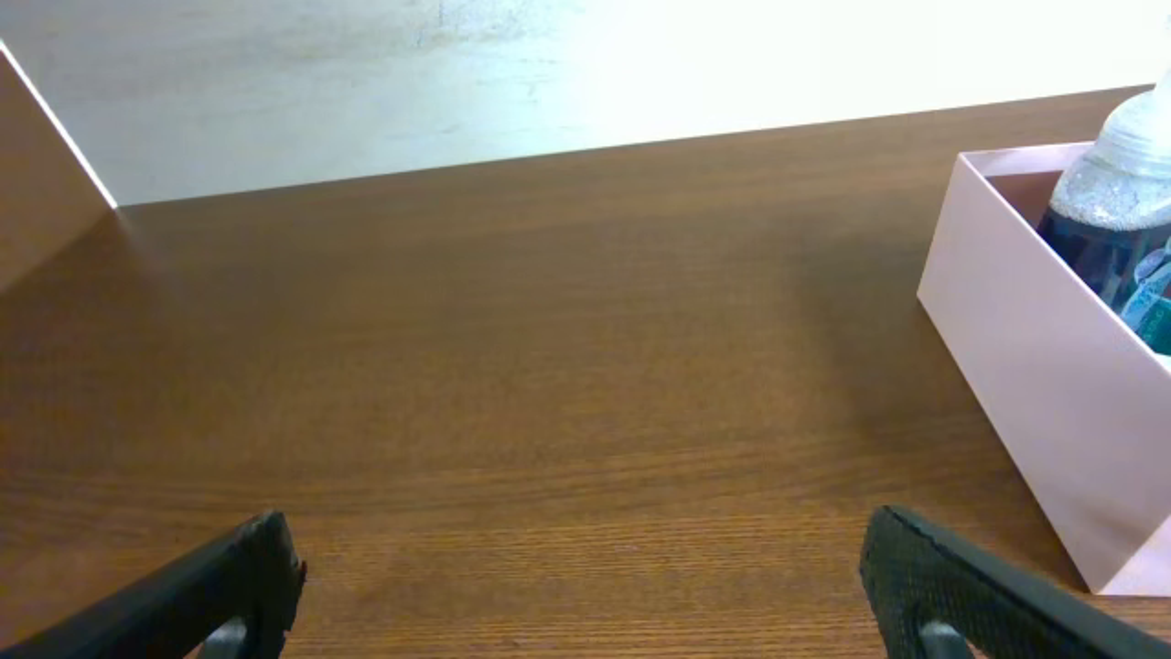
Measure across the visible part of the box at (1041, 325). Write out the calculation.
Physical size ≈ 21.1 cm
Opposite edges: (978, 152), (1139, 594)
Size in pixels = √((1139 − 978)² + (594 − 152)²) = 470 px
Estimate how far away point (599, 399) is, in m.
0.334
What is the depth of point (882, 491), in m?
0.268
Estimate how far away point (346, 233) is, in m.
0.535
